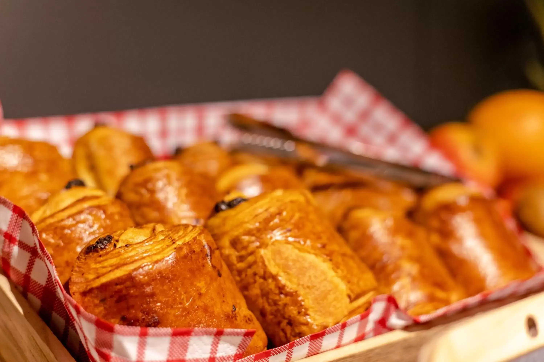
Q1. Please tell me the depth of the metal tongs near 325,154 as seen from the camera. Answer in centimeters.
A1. About 54.2 centimeters.

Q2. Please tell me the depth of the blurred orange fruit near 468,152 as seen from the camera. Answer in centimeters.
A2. About 62.5 centimeters.

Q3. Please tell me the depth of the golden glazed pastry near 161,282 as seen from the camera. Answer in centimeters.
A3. About 35.3 centimeters.

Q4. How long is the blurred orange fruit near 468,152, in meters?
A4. About 0.073 meters, I think.

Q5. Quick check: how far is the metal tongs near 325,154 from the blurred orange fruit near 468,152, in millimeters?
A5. 156 millimeters or so.

